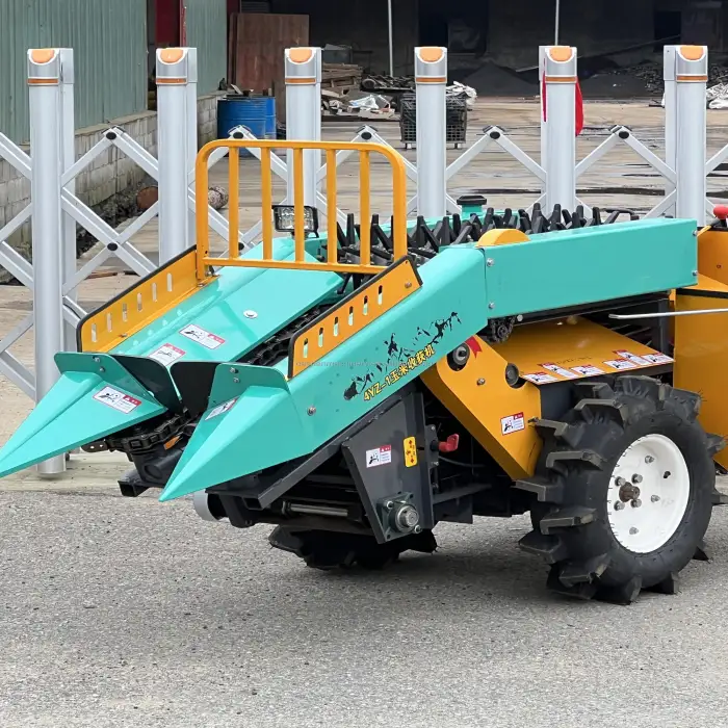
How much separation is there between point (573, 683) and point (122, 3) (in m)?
17.5

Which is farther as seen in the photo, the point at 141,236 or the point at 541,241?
the point at 141,236

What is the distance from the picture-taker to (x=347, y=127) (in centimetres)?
3259

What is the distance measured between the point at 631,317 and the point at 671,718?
5.73ft

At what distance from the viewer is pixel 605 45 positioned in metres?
46.5

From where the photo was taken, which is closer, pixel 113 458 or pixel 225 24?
pixel 113 458

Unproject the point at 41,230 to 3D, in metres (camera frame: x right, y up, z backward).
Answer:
(-1.55, 0.64, -7.53)

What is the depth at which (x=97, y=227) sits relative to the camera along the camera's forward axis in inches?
295

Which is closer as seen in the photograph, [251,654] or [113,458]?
[251,654]

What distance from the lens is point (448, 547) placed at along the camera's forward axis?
632 cm

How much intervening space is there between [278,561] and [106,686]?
4.91 feet

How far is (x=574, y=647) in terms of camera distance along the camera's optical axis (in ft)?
16.5

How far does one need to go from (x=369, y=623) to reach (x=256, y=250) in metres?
1.43

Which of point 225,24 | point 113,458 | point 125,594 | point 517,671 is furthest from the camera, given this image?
point 225,24

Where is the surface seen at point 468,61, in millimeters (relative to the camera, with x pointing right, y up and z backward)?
(3058, 8840, -45906)

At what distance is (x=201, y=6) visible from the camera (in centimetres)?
2922

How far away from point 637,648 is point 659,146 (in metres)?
22.3

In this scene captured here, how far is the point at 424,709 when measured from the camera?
4.50 meters

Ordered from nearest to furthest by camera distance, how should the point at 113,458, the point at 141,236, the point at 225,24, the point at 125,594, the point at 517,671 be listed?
the point at 517,671, the point at 125,594, the point at 113,458, the point at 141,236, the point at 225,24

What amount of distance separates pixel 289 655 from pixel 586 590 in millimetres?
1101

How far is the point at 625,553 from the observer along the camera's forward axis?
5387 mm

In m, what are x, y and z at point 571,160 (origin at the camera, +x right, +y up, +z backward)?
(1.03, 1.01, -7.82)

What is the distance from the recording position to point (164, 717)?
4.46 metres
